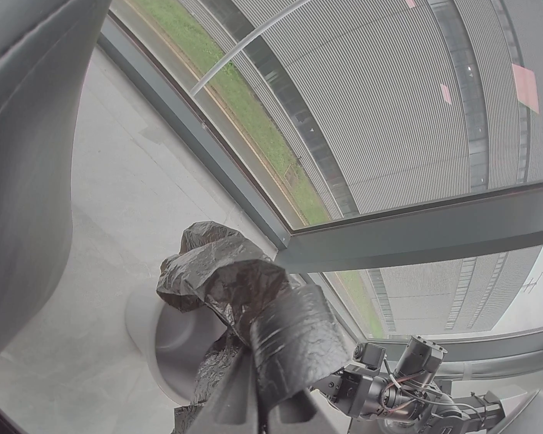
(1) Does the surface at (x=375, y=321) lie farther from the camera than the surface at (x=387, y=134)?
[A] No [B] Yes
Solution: [B] Yes
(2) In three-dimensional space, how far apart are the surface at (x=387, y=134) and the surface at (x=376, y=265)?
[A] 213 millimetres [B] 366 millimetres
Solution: [B] 366 millimetres
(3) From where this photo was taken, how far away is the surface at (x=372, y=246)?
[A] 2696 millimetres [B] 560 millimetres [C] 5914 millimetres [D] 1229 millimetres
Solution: [B] 560 millimetres
